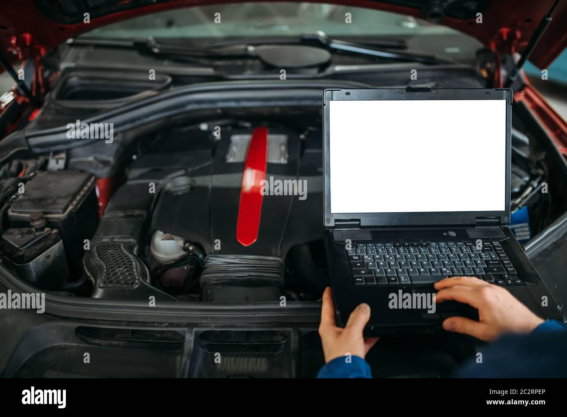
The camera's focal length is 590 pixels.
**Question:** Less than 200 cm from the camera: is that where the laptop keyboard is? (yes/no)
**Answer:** yes

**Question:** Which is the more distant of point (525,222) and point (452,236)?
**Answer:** point (525,222)

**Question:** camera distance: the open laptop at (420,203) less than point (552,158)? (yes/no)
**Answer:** yes

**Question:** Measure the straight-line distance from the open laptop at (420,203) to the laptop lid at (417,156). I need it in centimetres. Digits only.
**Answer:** 9

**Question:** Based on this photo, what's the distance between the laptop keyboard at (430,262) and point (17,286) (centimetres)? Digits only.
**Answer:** 72

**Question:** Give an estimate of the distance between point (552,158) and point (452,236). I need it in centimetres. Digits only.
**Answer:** 40

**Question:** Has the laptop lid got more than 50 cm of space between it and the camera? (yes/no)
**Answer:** yes

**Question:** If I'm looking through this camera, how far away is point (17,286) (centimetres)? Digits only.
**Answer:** 102

